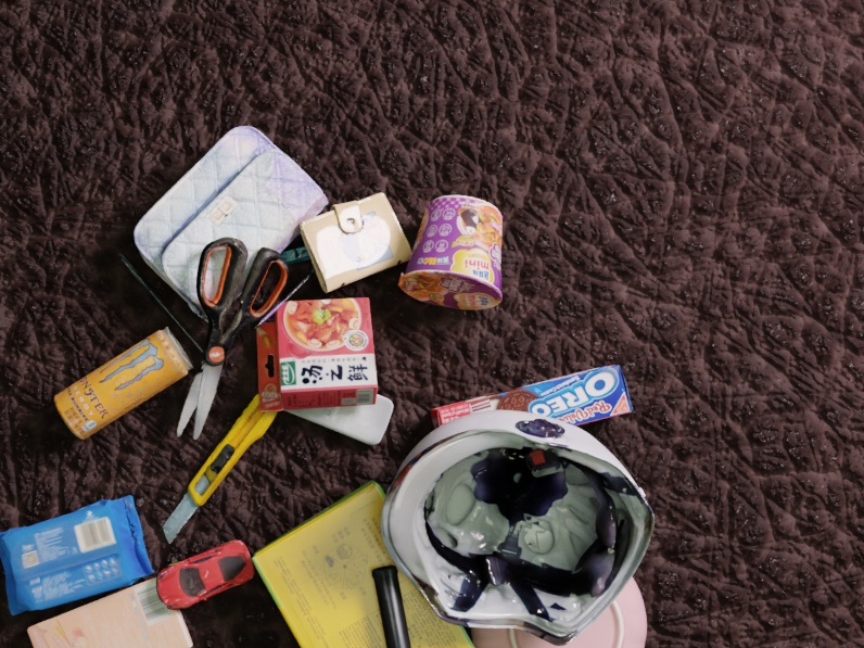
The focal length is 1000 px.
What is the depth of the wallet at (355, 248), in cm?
109.9
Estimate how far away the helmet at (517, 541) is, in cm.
99.7
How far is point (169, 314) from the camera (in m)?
1.105
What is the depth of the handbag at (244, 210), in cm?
109.2
